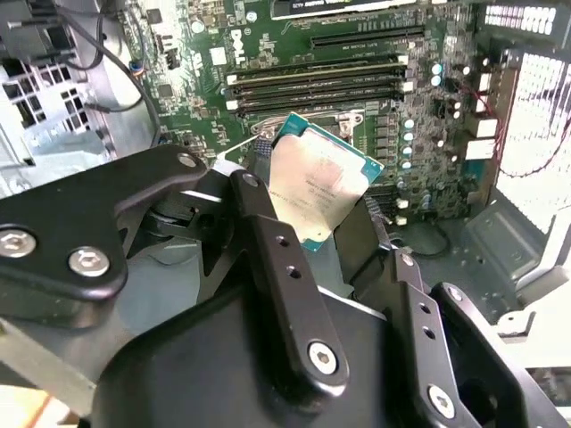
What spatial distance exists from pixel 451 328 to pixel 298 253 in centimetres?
5.5

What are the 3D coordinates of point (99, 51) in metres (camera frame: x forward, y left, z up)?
(0.283, 0.149, 0.130)

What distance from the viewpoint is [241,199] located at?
99 millimetres

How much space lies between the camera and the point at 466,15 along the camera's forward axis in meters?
0.276

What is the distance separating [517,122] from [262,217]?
0.874ft

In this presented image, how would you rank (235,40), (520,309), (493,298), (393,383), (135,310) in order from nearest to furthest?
(393,383)
(520,309)
(493,298)
(235,40)
(135,310)

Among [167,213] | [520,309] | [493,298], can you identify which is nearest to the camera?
[167,213]

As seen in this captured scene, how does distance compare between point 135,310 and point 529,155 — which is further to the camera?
point 135,310

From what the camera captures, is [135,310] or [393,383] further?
[135,310]

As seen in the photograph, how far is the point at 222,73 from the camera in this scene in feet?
1.000

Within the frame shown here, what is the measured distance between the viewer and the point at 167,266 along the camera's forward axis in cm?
36.6

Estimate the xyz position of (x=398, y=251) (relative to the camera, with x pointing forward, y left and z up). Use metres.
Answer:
(0.123, -0.040, -0.014)

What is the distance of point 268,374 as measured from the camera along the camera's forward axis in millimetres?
62

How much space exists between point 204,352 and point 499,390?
0.241 feet

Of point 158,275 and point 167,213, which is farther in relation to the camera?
point 158,275

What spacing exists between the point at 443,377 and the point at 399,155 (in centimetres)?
29.0

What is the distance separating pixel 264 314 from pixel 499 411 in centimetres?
6.2

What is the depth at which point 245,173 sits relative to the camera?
0.377 feet

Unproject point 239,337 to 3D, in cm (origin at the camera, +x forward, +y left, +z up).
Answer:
(6.6, 0.8, -2.3)

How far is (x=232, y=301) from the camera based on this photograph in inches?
2.86

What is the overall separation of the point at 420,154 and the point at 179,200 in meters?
0.292

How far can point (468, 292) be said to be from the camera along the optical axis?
284 mm

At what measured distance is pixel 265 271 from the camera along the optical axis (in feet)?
0.248
